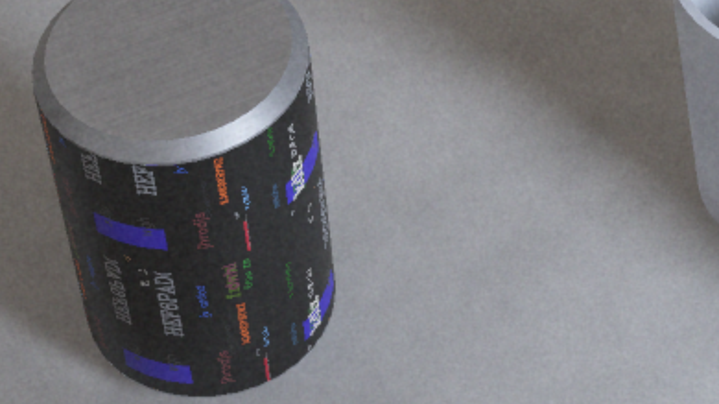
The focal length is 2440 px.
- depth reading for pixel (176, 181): 0.627 m
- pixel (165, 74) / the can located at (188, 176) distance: 0.029 m
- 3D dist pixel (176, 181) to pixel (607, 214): 0.166 m
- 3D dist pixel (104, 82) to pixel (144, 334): 0.082 m
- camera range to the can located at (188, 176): 0.626 m
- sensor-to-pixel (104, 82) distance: 0.636 m
